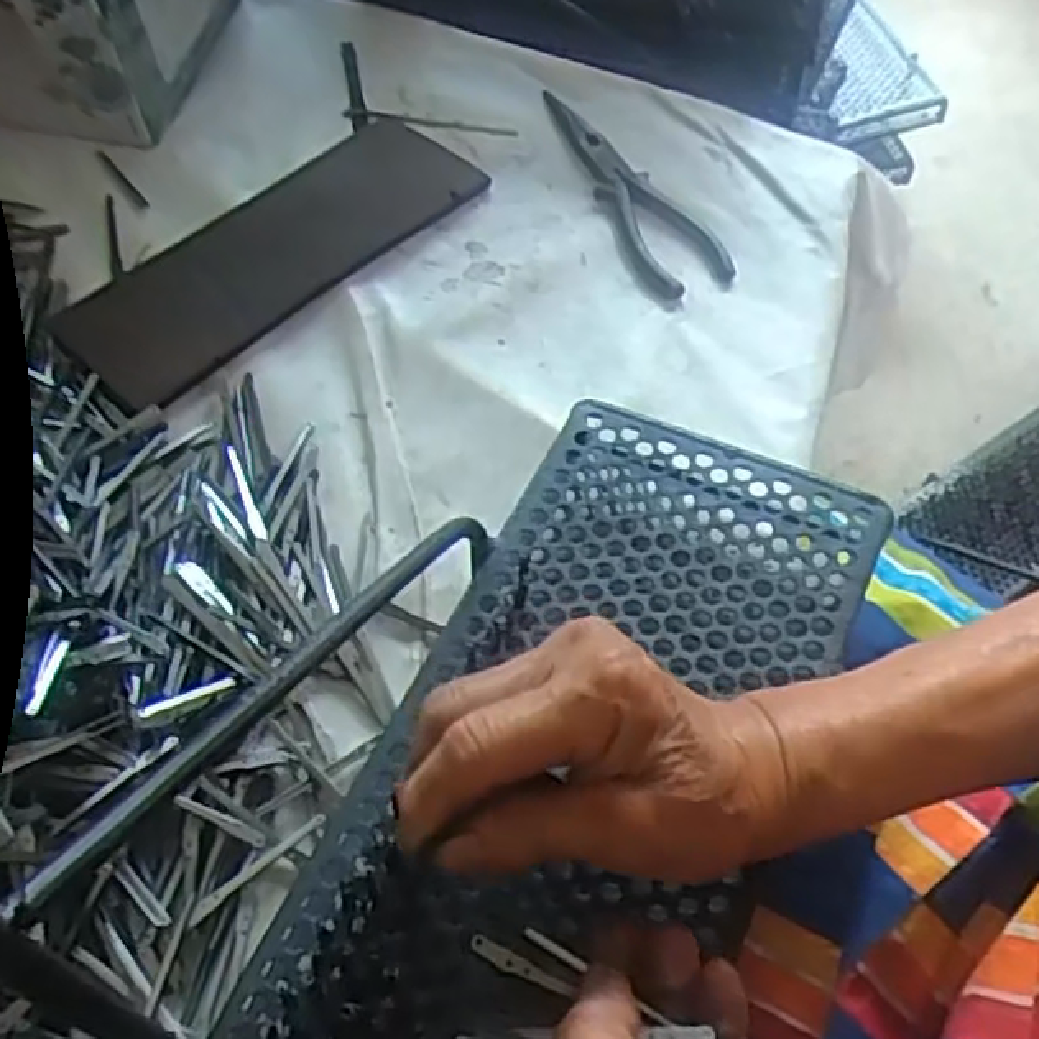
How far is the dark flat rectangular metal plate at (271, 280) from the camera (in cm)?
61.8
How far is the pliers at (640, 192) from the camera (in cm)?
65.5
